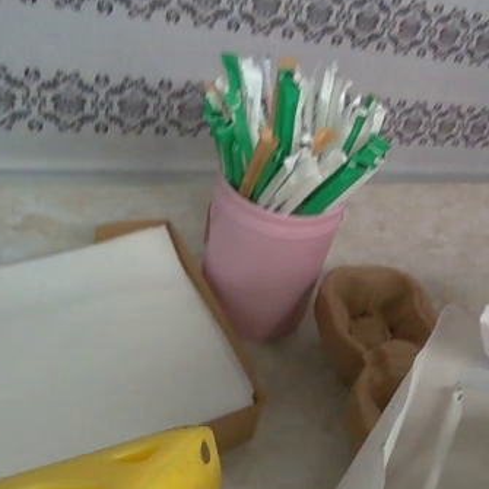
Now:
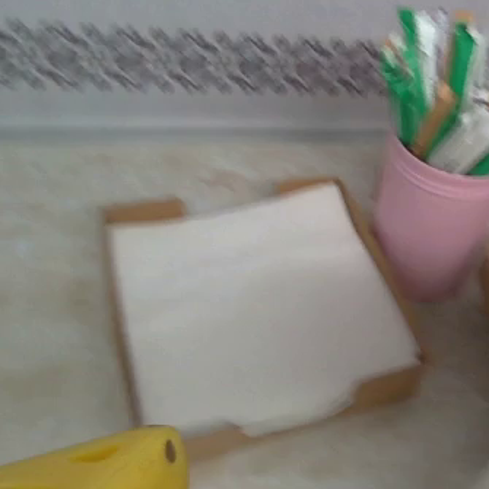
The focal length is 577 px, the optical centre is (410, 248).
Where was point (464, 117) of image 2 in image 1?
[288, 160]
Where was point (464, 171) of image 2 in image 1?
[292, 211]
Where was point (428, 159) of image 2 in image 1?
[256, 201]
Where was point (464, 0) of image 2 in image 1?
[292, 46]
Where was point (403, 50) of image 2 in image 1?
[227, 94]
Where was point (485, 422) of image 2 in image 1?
[325, 458]
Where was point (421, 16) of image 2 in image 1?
[245, 62]
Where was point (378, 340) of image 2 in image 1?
[211, 385]
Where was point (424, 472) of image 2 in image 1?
out of view
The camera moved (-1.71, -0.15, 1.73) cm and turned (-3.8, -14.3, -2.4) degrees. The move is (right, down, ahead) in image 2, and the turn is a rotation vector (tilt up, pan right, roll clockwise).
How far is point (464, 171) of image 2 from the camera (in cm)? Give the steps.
Same point in image 1: (292, 211)
Lens distortion: small
With the camera's turn undone = (292, 211) rotated by (3.8, 14.3, 2.4) degrees = (440, 171)
Disparity in x = 440 − 464 = -24 px
Pixels from centre = 440 − 410 = 30 px
Depth = (focal length × move right − pixels from centre × move ahead) ÷ disparity = (577 × (-1.71) − 30 × 1.73) ÷ (-24) = (-986.67 − 51.9) ÷ (-24) = -1038.57 ÷ (-24) = 43.3 cm
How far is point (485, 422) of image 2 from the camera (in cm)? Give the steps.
Same point in image 1: (325, 458)
Lens distortion: small
With the camera's turn undone = (325, 458) rotated by (3.8, 14.3, 2.4) degrees = (462, 414)
Disparity in x = 462 − 485 = -23 px
Pixels from centre = 462 − 410 = 52 px
Depth = (focal length × move right − pixels from centre × move ahead) ÷ disparity = (577 × (-1.71) − 52 × 1.73) ÷ (-23) = (-986.67 − 89.96) ÷ (-23) = -1076.63 ÷ (-23) = 46.8 cm
